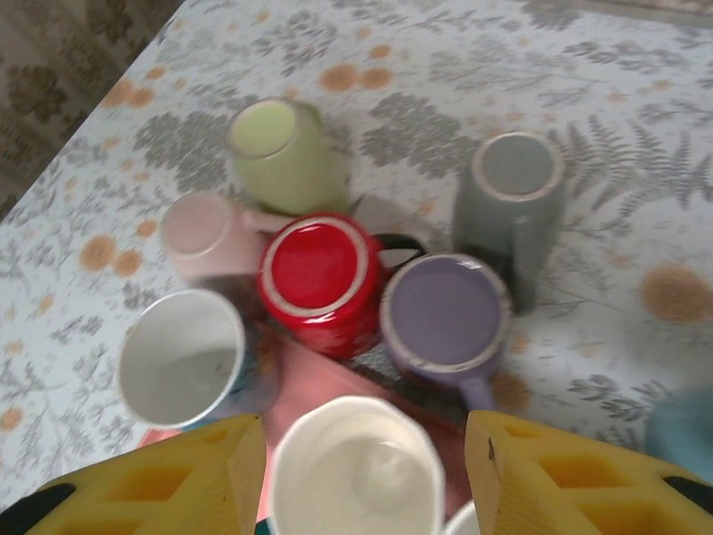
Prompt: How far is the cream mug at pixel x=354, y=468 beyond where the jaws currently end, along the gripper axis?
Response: Roughly 13.7 centimeters.

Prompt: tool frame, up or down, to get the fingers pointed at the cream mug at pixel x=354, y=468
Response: Down.

